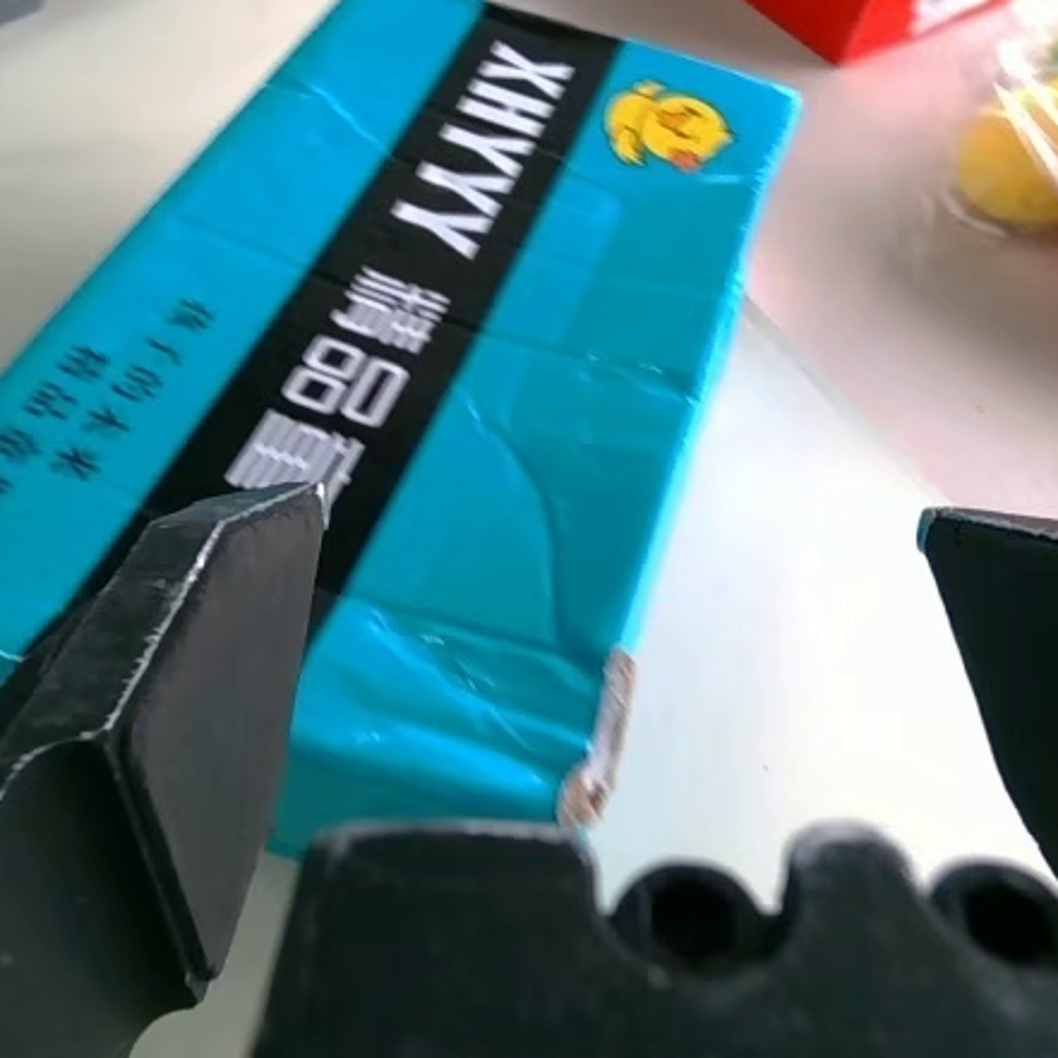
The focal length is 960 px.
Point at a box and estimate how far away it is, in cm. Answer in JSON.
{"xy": [435, 289], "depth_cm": 17.2}
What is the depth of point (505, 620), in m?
0.135
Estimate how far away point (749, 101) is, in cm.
21.3
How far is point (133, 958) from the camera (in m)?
0.063
